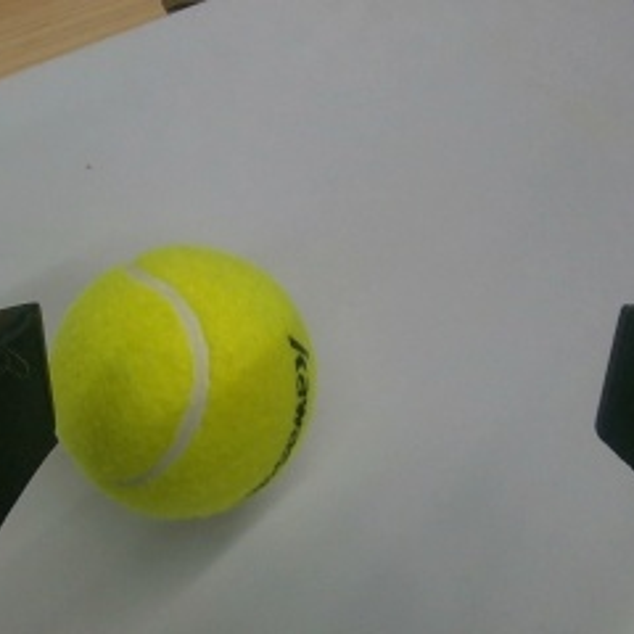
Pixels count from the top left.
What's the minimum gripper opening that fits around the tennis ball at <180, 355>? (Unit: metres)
About 0.061m
